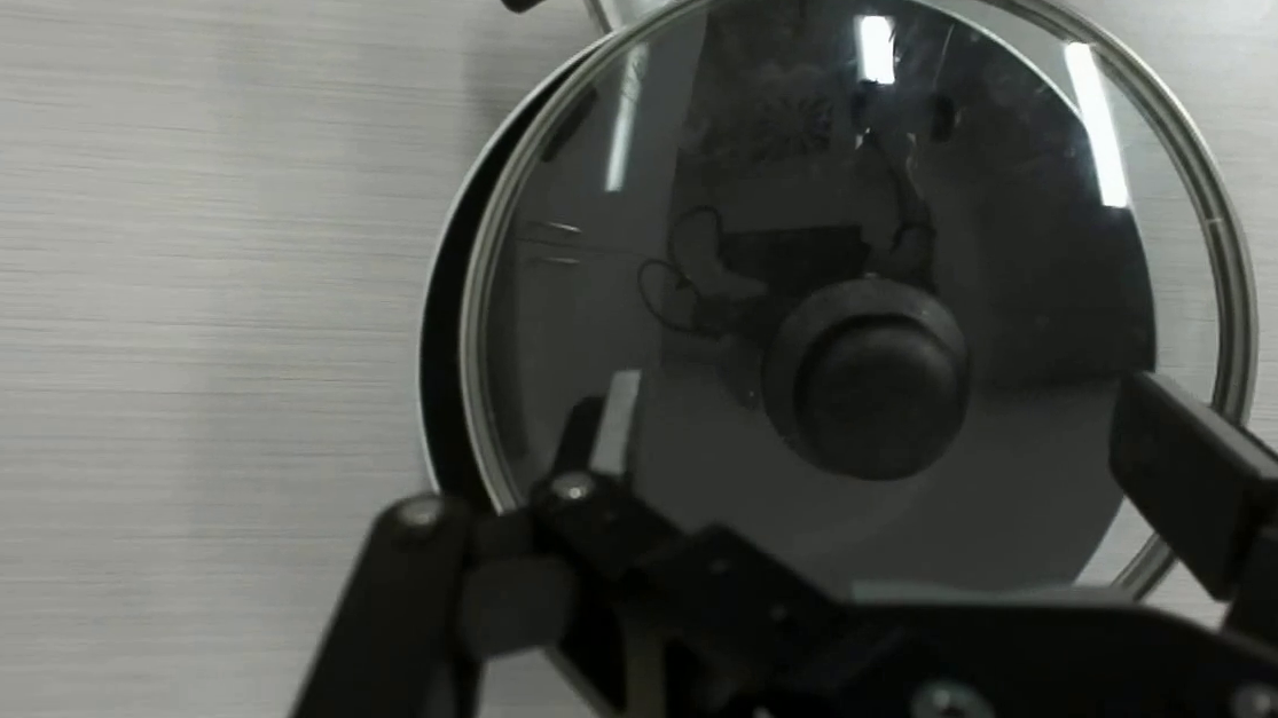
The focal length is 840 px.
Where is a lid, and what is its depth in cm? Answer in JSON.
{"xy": [860, 223], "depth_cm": 25.1}
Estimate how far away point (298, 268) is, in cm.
35.0
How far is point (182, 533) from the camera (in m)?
0.360
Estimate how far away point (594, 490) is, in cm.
11.4
